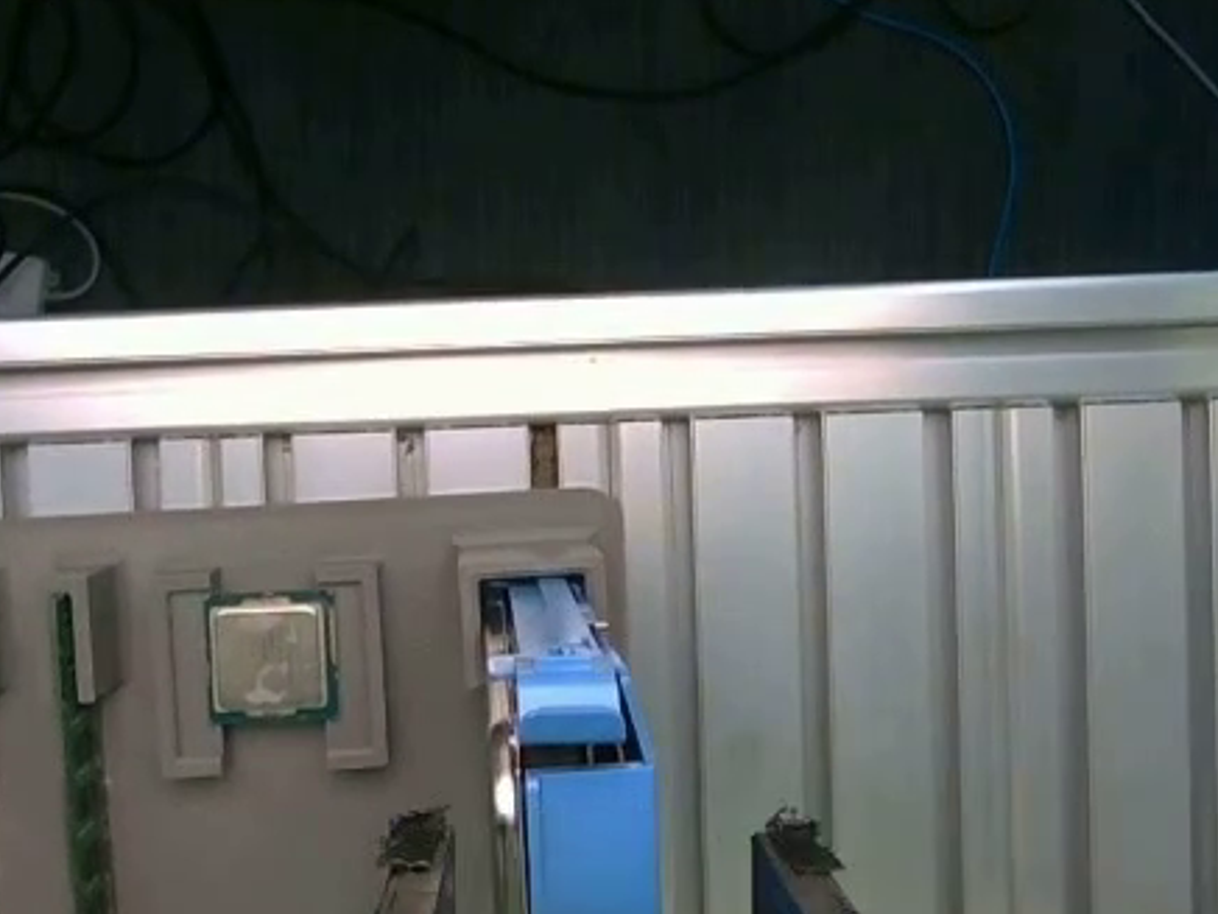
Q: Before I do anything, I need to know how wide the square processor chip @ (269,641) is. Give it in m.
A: I'd say 0.035m.
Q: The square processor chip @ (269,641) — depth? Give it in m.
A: I'd estimate 0.309m.
